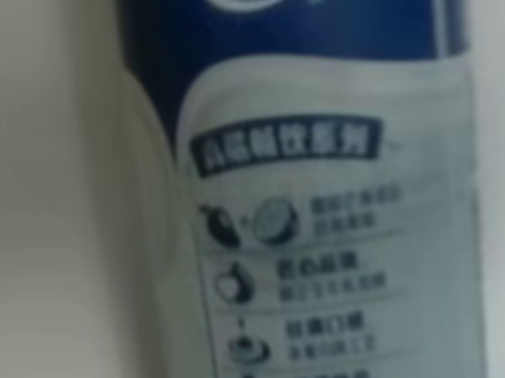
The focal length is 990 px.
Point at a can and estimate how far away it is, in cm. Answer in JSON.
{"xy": [296, 57], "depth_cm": 11.1}
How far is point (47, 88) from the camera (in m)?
0.155
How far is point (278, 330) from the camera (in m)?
0.124
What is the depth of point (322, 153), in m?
0.115
